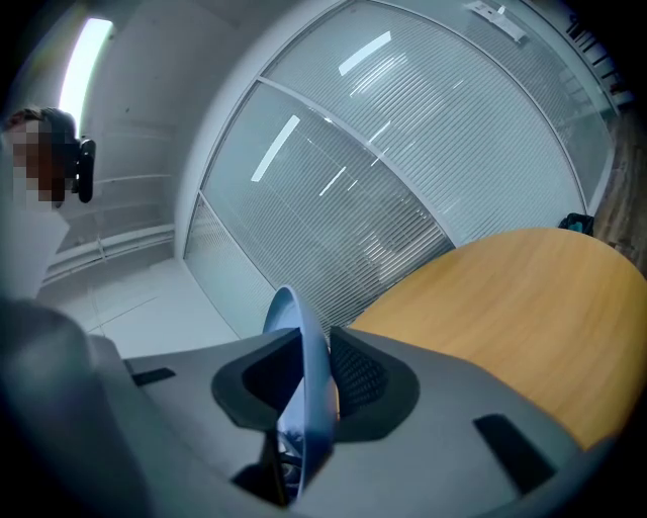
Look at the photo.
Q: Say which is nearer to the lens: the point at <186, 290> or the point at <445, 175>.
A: The point at <445, 175>
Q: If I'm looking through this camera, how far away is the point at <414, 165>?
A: 599 millimetres
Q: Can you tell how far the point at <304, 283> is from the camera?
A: 1026 millimetres
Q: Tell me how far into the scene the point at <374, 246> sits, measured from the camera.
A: 798 millimetres
